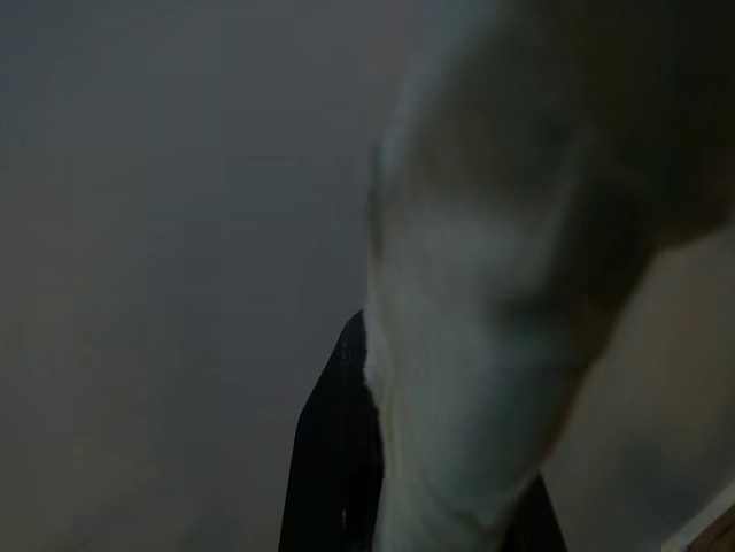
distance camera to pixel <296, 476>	7 cm
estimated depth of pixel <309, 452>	7 cm
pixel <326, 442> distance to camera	7 cm
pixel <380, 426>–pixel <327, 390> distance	1 cm
